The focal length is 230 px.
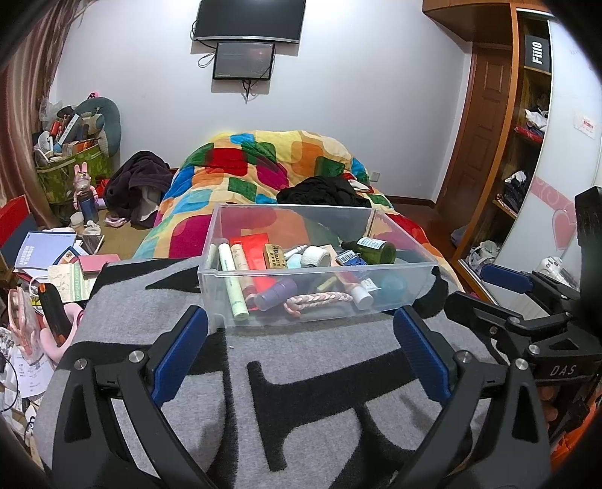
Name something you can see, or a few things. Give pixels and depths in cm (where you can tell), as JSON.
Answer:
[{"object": "tape roll", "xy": [316, 256], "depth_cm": 28.6}, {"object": "clear plastic bin", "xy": [316, 301]}, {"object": "green bottle", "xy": [370, 250], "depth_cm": 31.1}, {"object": "grey-and-black blanket", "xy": [301, 376], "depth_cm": 18.0}]

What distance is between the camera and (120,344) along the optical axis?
160 mm

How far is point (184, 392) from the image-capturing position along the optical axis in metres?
0.145

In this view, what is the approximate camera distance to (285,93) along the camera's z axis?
1.429 meters

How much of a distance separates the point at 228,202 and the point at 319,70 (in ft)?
4.628

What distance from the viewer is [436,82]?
1504 mm

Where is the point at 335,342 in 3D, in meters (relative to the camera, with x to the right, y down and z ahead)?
(0.035, 0.101, 0.219)

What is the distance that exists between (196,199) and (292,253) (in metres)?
0.428

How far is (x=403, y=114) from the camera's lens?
1689mm

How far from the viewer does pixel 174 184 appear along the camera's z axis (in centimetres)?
70.6

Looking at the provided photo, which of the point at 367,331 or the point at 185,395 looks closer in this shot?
the point at 185,395

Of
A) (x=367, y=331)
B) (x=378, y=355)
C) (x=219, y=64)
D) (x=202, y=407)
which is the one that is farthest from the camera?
(x=219, y=64)

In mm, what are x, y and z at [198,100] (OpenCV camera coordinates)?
(-729, -1012, 1300)

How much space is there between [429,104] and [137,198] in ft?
7.749

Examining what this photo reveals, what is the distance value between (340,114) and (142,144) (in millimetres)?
1563

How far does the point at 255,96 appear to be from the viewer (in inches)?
54.79

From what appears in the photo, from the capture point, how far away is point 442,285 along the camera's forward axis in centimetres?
31.9

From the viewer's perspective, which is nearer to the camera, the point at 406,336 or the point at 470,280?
the point at 406,336
